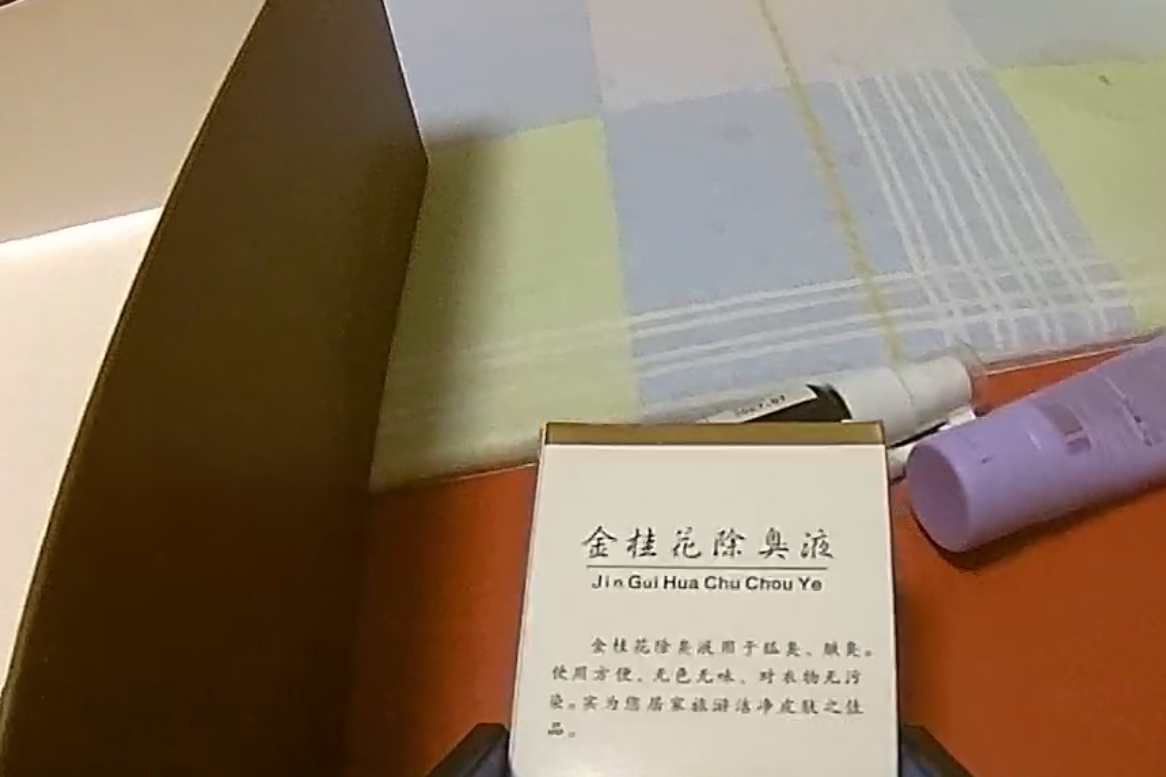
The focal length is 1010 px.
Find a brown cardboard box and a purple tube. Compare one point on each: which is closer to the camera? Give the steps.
Brown cardboard box: at (12, 424), depth ≈ 28.6 cm
Purple tube: at (1158, 412), depth ≈ 24.5 cm
Depths: 24.5 < 28.6
Answer: purple tube
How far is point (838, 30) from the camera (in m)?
0.36
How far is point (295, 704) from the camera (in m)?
0.20
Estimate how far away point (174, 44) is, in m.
0.28
